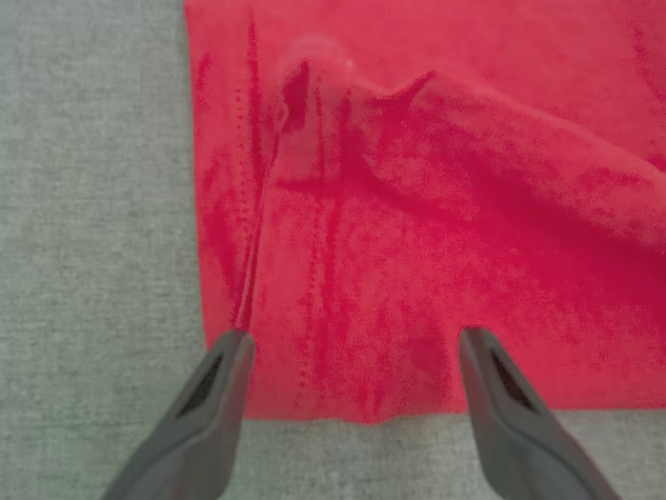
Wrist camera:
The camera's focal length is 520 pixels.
[request] Give the 3D distance separating the spot at pixel (430, 207) and the spot at pixel (637, 282). No need to be exact.
[reply] It comes to 59 mm.
[request] Work out whether the spot at pixel (637, 282) or the spot at pixel (451, 480) is the more distant one.
[reply] It's the spot at pixel (637, 282).
[request] Would you say the spot at pixel (491, 497) or the spot at pixel (286, 72) is farther from the camera?
[reply] That's the spot at pixel (286, 72).
[request] Quick sanity check: the spot at pixel (309, 201) more than 60 mm out from the camera?
[reply] Yes.
[request] Compute the depth of the spot at pixel (124, 77) in camera coordinates. No need to be exact.
[reply] Depth: 141 mm.
[request] Depth reading at the spot at pixel (430, 207)? No need to be exact.
[reply] Roughly 136 mm.
